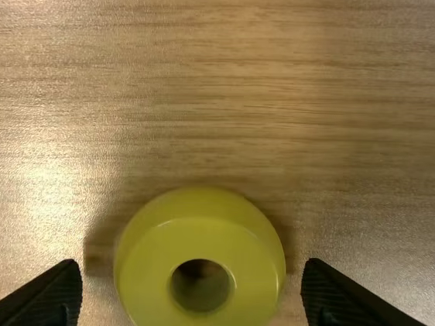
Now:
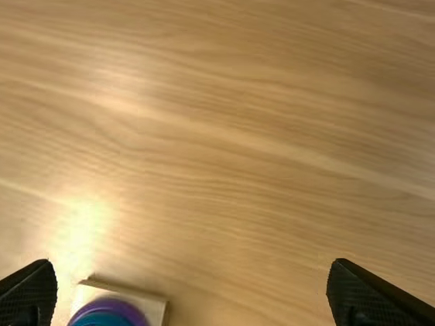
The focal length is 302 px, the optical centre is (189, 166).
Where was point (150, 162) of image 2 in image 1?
out of view
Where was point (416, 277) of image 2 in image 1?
[343, 123]
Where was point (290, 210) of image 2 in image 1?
out of view
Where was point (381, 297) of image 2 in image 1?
on the gripper
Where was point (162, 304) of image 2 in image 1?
out of view
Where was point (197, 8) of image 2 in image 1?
out of view
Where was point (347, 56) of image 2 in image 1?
out of view
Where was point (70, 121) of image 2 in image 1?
out of view
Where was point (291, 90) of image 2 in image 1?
out of view
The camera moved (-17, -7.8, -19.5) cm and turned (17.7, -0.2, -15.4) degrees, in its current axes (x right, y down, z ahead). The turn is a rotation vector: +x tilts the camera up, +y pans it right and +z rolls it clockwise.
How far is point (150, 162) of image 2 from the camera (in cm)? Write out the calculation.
Same point in image 1: out of view, so can't triangulate
Depth by eye ≈ 30.0 cm
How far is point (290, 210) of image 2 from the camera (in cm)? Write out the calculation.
Same point in image 1: out of view, so can't triangulate
Depth by eye ≈ 29.0 cm
